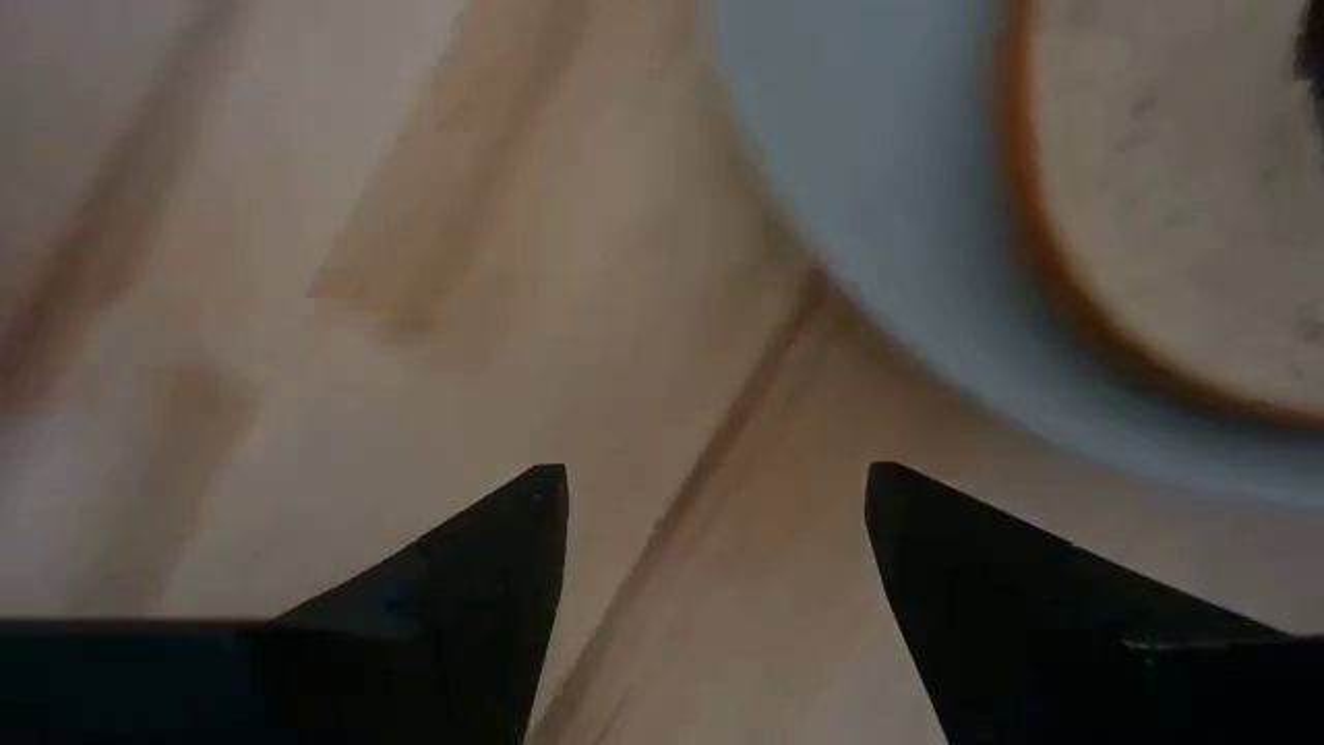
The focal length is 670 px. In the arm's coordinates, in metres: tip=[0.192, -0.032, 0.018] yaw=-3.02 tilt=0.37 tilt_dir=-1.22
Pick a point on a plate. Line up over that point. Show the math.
Plate: at (857, 75)
Where the gripper would land: (729, 470)
Gap right in the image ≈ 0.026 m
Gap up in the image ≈ 0.079 m
Image right, in the arm's axes = (cos(yaw), sin(yaw)) = (cos(-3.02), sin(-3.02)) = (-0.993, -0.121)
Image up, in the arm's axes = (-sin(yaw), cos(yaw)) = (0.121, -0.993)
Move = gap right × image right + gap up × image up = 0.026 × (-0.993, -0.121) + 0.079 × (0.121, -0.993) = (-0.016, -0.082) m
New position = tip + move = (0.192, -0.032) + (-0.016, -0.082) = (0.176, -0.114) m
Length of the move = √((-0.016)² + (-0.082)²) = 0.084 m
Lined up before the move (within 0.02 m)? 0.084 ≥ 0.02, so no
